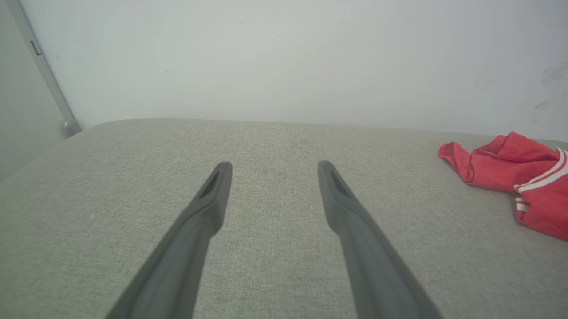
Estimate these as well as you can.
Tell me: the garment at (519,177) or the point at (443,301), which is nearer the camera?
The point at (443,301).
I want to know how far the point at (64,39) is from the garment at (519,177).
96.0cm.
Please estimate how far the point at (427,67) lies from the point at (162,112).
74.6cm.
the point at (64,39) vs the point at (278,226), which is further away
The point at (64,39).
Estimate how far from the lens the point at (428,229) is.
21.8cm.
